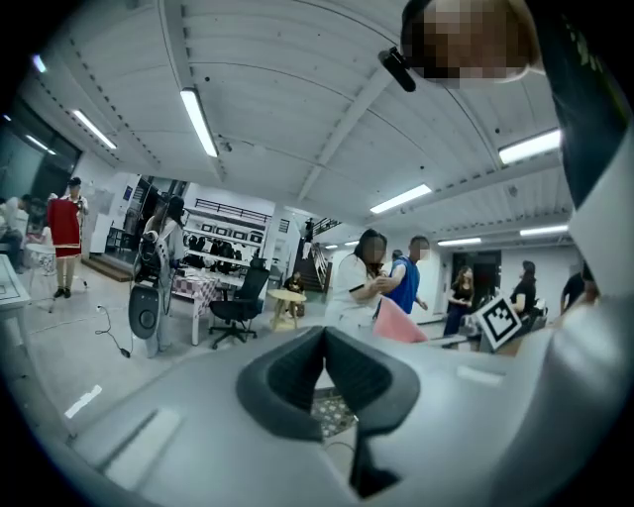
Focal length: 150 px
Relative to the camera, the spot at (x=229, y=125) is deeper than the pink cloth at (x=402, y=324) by 1.3 metres.
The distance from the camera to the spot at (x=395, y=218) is 3.7 metres.
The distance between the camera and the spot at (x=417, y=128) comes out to 1.2 metres.
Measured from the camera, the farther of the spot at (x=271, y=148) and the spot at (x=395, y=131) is the spot at (x=271, y=148).
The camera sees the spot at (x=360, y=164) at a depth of 2.1 metres.
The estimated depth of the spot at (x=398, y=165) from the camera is 1.9 metres.
